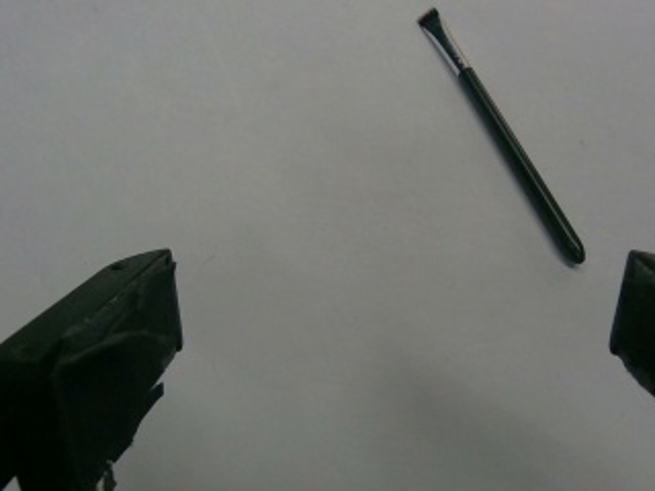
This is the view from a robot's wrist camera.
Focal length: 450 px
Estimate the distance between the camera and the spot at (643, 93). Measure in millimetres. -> 198
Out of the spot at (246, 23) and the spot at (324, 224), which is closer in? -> spot at (324, 224)
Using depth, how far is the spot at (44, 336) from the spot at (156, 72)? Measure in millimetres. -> 191
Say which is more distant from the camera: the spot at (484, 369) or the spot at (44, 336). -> spot at (484, 369)
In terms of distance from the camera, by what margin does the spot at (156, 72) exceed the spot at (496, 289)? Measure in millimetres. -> 63
